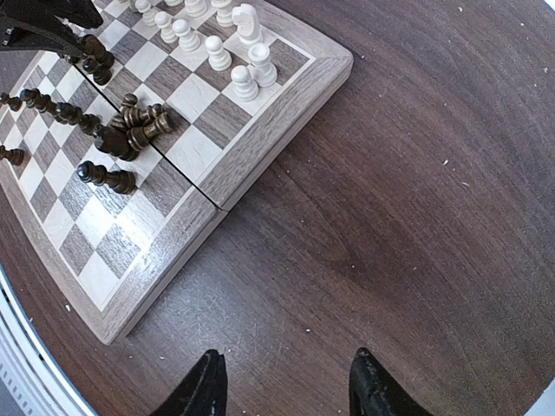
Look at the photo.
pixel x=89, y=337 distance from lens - 206 mm
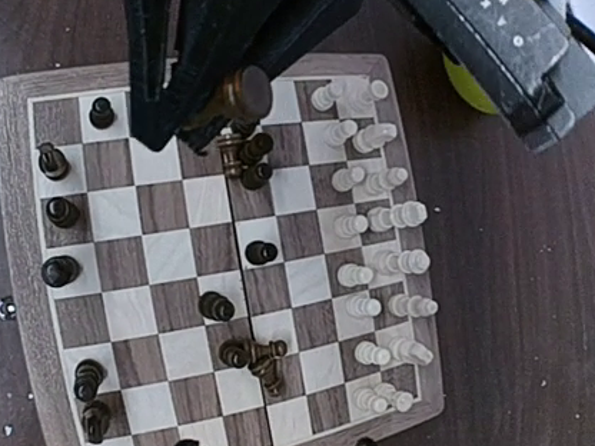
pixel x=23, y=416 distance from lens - 266 mm
